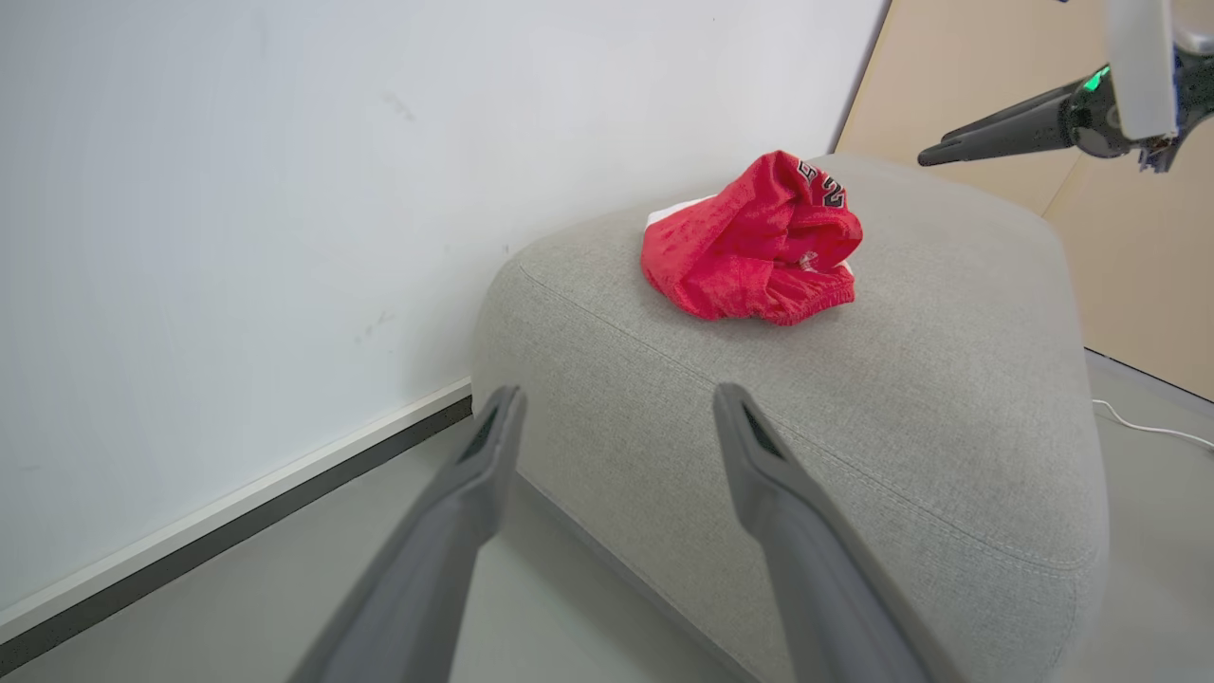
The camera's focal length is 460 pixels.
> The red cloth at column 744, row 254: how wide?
15.5 centimeters
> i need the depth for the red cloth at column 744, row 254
37.0 centimeters
